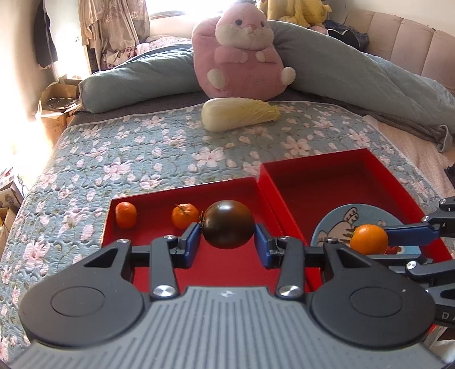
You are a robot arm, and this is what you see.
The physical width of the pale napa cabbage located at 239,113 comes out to 7.5 centimeters.
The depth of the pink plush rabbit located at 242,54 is 55.9 centimeters.
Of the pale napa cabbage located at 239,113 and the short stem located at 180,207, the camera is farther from the pale napa cabbage.
